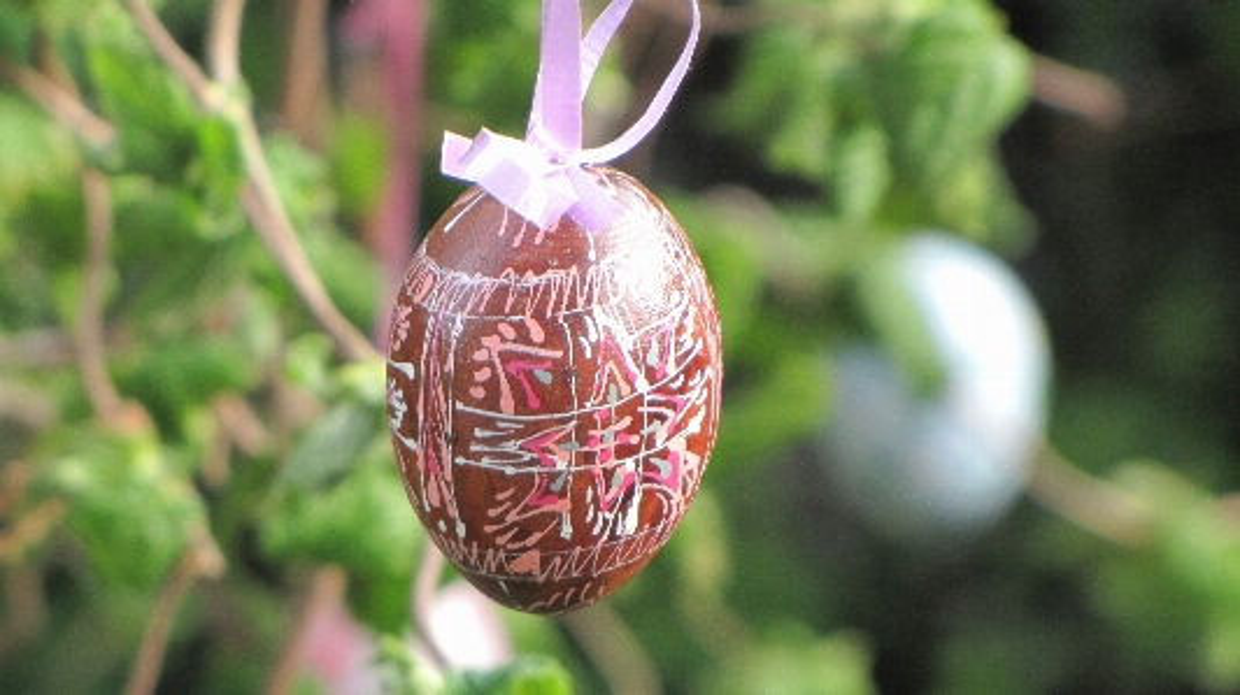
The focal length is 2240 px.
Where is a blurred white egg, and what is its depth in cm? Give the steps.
Position in the image: (950, 421)
Edge pixels: (903, 538), (987, 252)
Span in the image = sqrt((987 - 903)^2 + (538 - 252)^2) = 298 px
Actual span ≈ 6.0 cm
Distance = focal length * actual span / span in the image = 2240 * 6.0 / 298 = 45.1 cm
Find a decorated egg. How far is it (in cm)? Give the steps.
Position in the image: (554, 391)
Edge pixels: (536, 610), (587, 168)
Span in the image = sqrt((587 - 536)^2 + (610 - 168)^2) = 445 px
Actual span ≈ 5.2 cm
Distance = focal length * actual span / span in the image = 2240 * 5.2 / 445 = 26.2 cm
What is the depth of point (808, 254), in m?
0.473
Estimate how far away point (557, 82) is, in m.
0.251
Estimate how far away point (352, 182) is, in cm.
43.2
